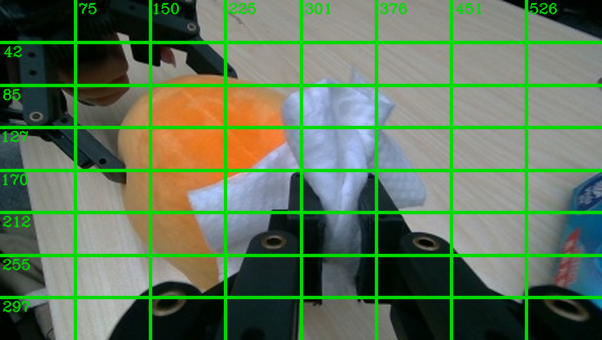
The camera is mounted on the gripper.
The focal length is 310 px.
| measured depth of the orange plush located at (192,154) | 0.12 m. |
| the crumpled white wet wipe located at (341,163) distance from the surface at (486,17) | 0.45 m. |
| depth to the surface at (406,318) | 0.07 m. |
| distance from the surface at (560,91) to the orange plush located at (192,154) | 0.37 m. |
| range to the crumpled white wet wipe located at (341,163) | 0.09 m. |
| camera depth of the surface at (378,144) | 0.10 m. |
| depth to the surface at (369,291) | 0.08 m. |
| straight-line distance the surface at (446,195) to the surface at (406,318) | 0.19 m. |
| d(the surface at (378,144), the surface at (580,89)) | 0.34 m. |
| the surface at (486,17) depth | 0.41 m. |
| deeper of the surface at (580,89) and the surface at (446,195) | The surface at (580,89). |
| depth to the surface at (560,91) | 0.31 m. |
